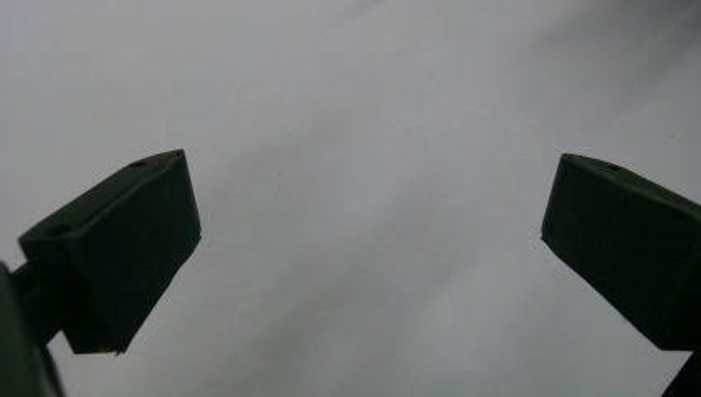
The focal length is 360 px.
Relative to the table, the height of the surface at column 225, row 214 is zero centimetres.
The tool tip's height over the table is seven centimetres.
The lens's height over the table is sixteen centimetres.
